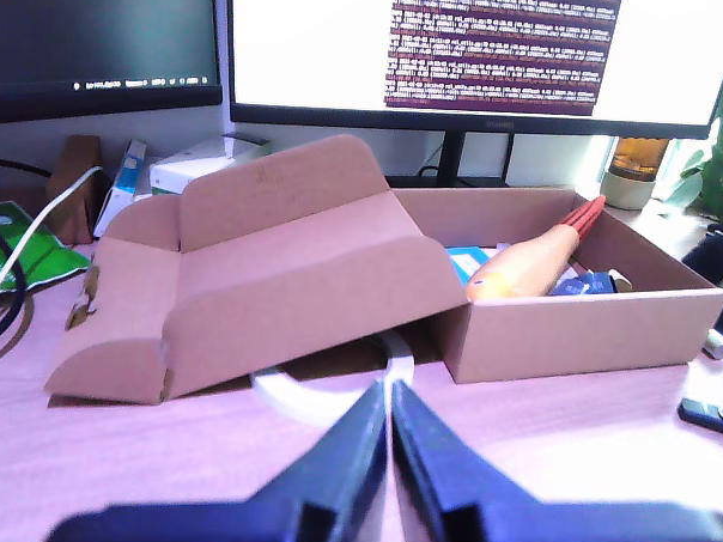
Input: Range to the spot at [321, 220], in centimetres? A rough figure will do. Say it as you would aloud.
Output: forty-nine centimetres
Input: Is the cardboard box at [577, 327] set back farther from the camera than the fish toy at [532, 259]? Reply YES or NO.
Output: NO
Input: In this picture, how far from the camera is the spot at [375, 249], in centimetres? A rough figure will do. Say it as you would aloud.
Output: thirty-one centimetres
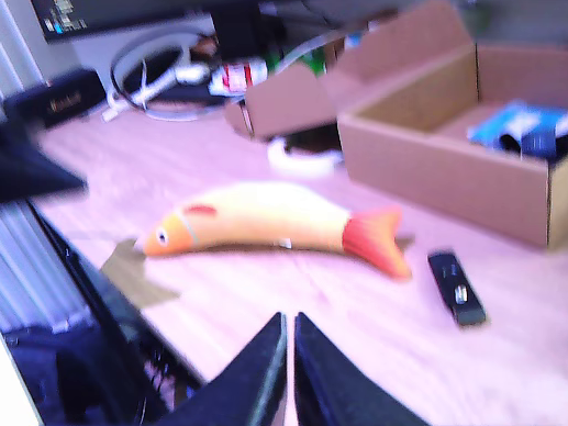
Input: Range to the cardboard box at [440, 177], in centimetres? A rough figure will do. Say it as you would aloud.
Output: forty centimetres
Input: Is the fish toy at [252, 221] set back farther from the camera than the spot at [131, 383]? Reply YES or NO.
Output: NO
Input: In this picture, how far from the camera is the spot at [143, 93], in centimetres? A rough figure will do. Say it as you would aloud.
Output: eighty-nine centimetres
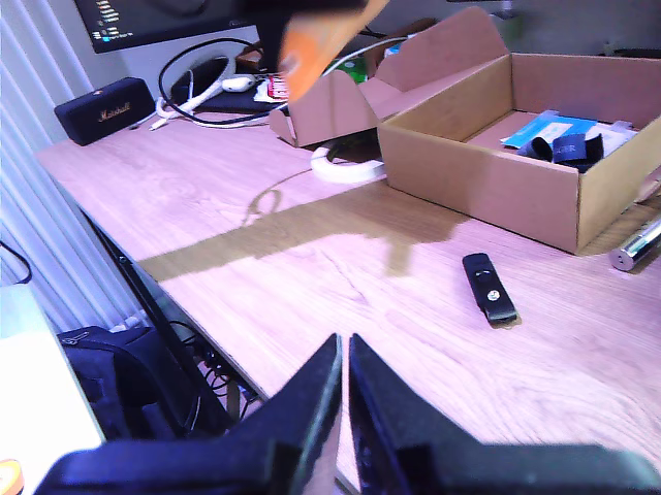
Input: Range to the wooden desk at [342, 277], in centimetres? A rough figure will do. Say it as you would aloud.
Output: thirty-nine centimetres
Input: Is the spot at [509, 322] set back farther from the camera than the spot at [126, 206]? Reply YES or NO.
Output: NO
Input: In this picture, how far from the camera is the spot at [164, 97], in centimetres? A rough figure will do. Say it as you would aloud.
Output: eighty-eight centimetres
